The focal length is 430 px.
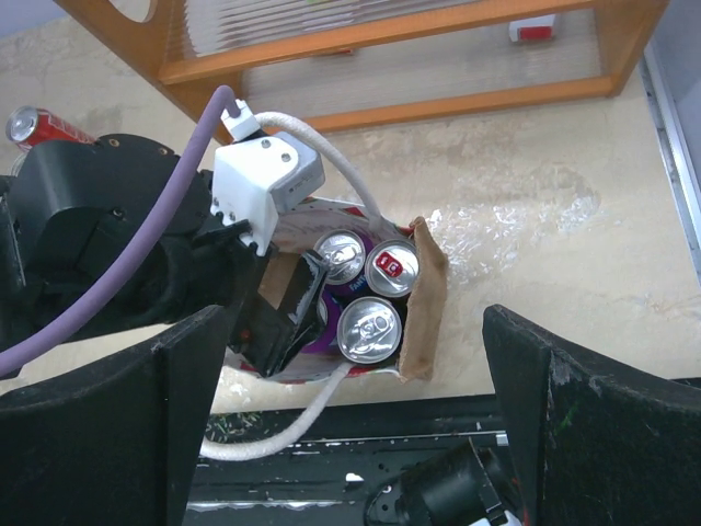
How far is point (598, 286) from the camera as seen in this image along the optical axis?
1.464 ft

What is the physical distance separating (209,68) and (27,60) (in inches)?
22.54

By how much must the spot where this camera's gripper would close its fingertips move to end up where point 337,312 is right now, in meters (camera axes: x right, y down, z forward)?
(-0.017, 0.025, 0.253)

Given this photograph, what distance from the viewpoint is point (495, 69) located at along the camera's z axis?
1.724ft

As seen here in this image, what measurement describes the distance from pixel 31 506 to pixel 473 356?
0.441 m

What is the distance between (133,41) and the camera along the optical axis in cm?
41.8

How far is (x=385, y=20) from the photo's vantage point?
0.394m

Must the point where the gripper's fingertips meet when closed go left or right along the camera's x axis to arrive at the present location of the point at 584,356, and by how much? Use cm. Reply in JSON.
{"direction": "right", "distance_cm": 5.2}

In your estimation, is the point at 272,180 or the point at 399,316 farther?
the point at 399,316

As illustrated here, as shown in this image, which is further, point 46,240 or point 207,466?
point 207,466

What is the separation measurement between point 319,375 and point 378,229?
0.138m

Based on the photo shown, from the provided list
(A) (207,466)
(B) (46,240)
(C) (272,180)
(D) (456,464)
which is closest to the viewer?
(B) (46,240)

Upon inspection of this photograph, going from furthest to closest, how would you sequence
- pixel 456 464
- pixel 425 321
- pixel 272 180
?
pixel 425 321 > pixel 456 464 > pixel 272 180

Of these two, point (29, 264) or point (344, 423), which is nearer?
point (29, 264)

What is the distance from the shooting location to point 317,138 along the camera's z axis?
29.1 centimetres

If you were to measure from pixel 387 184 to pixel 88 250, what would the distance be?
1.287ft

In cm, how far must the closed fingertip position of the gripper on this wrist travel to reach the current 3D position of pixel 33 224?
13.4

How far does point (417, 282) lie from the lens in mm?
344

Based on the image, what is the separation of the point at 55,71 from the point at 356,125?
22.93 inches

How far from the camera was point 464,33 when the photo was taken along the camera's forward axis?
54.6 centimetres

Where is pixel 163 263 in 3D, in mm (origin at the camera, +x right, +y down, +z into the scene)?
(-93, -3, 206)

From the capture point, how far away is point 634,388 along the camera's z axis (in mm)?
77

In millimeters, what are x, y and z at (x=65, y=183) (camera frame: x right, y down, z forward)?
(-112, -33, 162)

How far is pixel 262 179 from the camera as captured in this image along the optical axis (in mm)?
246

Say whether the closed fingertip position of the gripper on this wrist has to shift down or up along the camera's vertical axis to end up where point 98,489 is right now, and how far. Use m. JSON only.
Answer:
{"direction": "down", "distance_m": 0.024}

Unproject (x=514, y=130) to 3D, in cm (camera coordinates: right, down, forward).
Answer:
(18.4, -16.2, 50.4)

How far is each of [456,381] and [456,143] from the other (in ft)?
0.919
